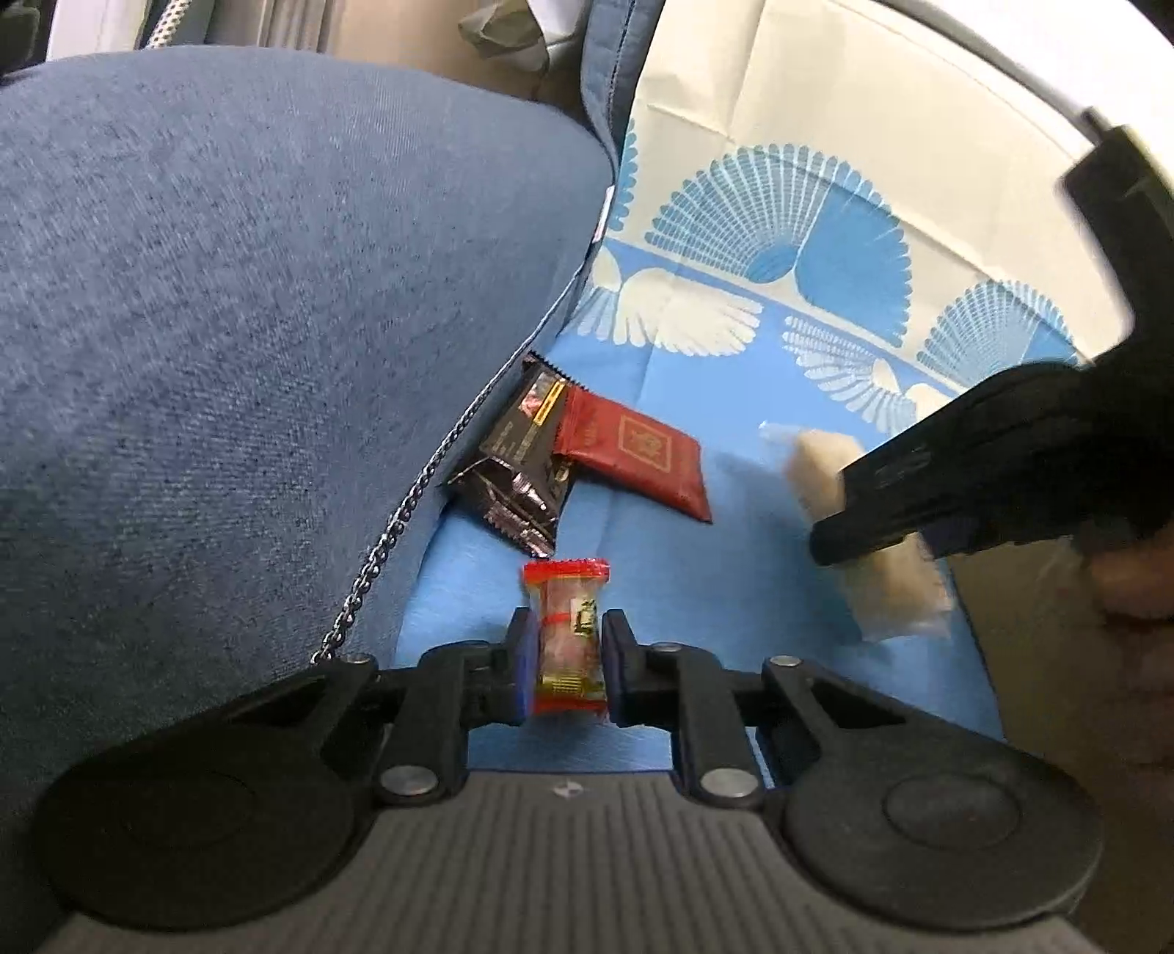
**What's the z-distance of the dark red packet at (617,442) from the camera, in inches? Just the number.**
10.2

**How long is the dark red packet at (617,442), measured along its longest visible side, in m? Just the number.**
0.076

